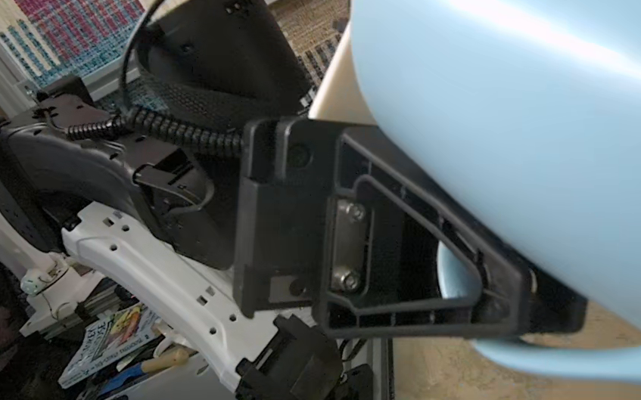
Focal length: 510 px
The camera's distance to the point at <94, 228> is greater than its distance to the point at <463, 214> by 0.306 metres.
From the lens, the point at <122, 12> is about 0.690 metres away.
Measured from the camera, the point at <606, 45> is 0.057 metres away.
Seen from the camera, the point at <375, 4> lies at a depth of 0.104 metres.
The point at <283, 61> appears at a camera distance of 0.265 metres.
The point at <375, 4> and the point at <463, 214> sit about 0.053 metres from each other.
